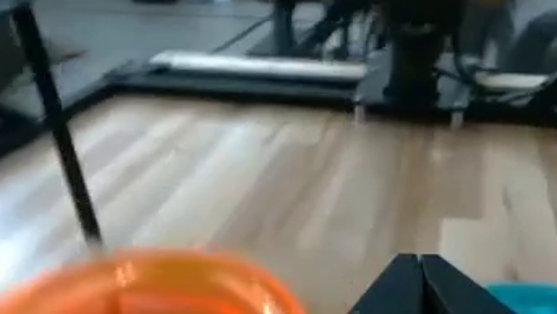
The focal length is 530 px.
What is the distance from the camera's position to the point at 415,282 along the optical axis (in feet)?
0.28

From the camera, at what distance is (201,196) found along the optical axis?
458 mm

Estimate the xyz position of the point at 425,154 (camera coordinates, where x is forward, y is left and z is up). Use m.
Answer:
(0.503, -0.144, 0.003)

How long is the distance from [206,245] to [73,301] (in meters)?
0.14

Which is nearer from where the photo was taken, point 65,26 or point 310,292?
point 310,292

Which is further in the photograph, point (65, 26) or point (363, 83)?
point (65, 26)

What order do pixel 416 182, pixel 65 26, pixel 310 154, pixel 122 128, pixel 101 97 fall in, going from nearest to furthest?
pixel 416 182, pixel 310 154, pixel 122 128, pixel 101 97, pixel 65 26

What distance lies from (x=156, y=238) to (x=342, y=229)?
0.452 ft

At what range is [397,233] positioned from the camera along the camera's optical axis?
1.261 feet

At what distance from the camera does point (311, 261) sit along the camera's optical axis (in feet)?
1.20

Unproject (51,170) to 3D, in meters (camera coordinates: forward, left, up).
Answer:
(0.520, 0.202, -0.014)

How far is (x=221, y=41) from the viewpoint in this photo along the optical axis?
3.83 meters

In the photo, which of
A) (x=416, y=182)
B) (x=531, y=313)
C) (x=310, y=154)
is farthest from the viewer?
(x=310, y=154)

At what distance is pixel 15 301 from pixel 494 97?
49.2cm

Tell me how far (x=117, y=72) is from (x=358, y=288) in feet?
1.64

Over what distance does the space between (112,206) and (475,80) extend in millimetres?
400

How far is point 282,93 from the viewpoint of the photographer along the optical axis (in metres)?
0.63

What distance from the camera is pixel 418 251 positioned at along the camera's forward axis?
1.192 ft

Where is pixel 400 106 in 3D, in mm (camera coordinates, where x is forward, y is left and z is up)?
(574, -136, 57)

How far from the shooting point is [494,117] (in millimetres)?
558

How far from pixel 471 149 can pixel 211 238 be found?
27.1 cm

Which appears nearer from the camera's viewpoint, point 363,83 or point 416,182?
point 416,182

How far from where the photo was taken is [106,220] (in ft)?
1.43
